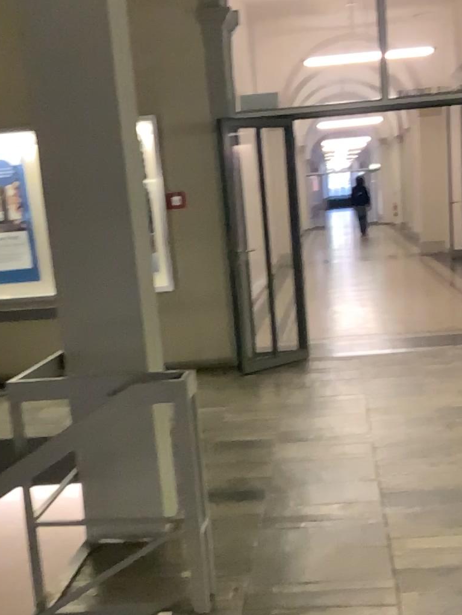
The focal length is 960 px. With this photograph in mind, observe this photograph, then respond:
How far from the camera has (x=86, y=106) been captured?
413cm

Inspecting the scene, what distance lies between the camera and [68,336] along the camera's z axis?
4250 mm

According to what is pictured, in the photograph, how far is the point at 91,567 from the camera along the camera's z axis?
3.98 m

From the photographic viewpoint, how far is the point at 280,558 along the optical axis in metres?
3.97

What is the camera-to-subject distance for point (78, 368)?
424cm

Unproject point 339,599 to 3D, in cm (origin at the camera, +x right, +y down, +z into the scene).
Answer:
(41, 109, 351)

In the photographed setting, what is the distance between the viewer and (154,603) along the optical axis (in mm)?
3657

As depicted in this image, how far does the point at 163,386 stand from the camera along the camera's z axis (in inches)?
145

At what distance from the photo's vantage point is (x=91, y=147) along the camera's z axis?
415 centimetres

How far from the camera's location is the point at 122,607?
368cm
